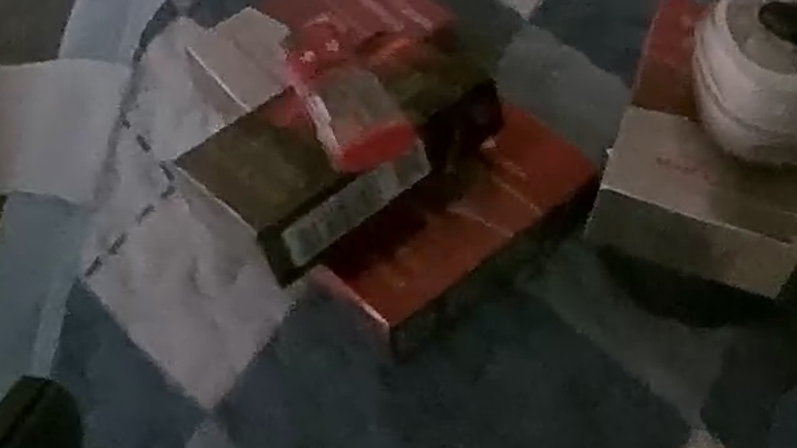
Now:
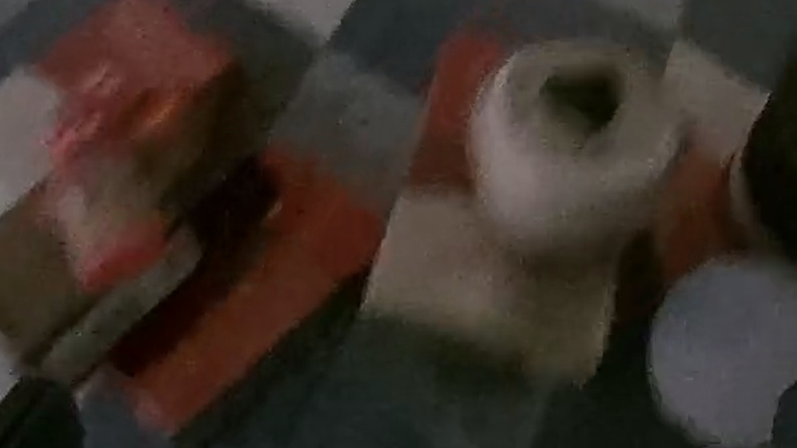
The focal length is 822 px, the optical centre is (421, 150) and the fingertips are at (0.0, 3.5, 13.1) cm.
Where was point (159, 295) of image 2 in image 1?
[387, 200]
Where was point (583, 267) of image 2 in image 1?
[788, 182]
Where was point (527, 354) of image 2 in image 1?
[730, 263]
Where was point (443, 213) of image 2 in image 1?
[668, 122]
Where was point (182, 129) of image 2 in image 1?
[414, 61]
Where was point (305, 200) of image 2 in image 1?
[516, 141]
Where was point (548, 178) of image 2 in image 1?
[769, 87]
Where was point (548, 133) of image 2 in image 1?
[764, 49]
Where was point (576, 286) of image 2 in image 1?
[778, 205]
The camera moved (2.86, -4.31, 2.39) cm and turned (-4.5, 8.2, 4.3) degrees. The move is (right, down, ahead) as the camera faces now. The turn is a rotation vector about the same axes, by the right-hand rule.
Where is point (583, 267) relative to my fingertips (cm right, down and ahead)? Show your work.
In image 1: (788, 182)
Lens distortion: significant, but it mostly cancels in the depth
Without the rotation = (788, 182) rotated by (4.5, -8.2, -4.3) degrees = (654, 95)
Disparity in y = 95 - 267 = -172 px
Pixels from centre = 95 - 150 = -55 px
Depth = (focal length · move down - pixels from centre · move ahead) / disparity = (822 · (-4.31) - (-55) · 2.39) / (-172) = (-3542.82 - (-131.45)) / (-172) = -3411.37 / (-172) = 19.8 cm
Right of the camera = (x - centre x) · depth / focal length = (583 - 421) · 19.8 / 822 = 3.9 cm
Down from the camera = (y - centre y) · depth / focal length = (267 - 150) · 19.8 / 822 = 2.8 cm
Offset = (right, down, depth) - fingertips = (3.9, 2.8, 19.8) - (0.0, 3.5, 13.1) = (3.9, -0.7, 6.7) cm
Is that point where the fingertips would close? no
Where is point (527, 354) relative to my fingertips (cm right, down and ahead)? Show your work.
In image 1: (730, 263)
Lens distortion: significant, but it mostly cancels in the depth
Without the rotation = (730, 263) rotated by (4.5, -8.2, -4.3) degrees = (605, 176)
Disparity in y = 176 - 354 = -178 px
Pixels from centre = 176 - 150 = 26 px
Depth = (focal length · move down - pixels from centre · move ahead) / disparity = (822 · (-4.31) - 26 · 2.39) / (-178) = (-3542.82 - 62.14) / (-178) = -3604.96 / (-178) = 20.3 cm
Right of the camera = (x - centre x) · depth / focal length = (527 - 421) · 20.3 / 822 = 2.6 cm
Down from the camera = (y - centre y) · depth / focal length = (354 - 150) · 20.3 / 822 = 5.0 cm
Offset = (right, down, depth) - fingertips = (2.6, 5.0, 20.3) - (0.0, 3.5, 13.1) = (2.6, 1.5, 7.2) cm
Is that point where the fingertips would close? no
